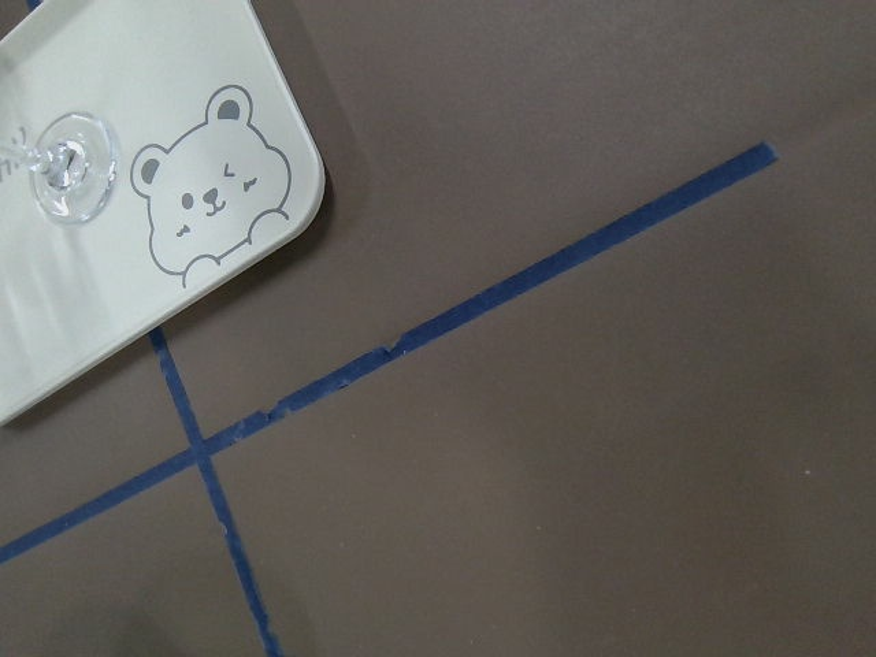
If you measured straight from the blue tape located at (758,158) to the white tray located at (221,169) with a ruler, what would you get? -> 274mm.
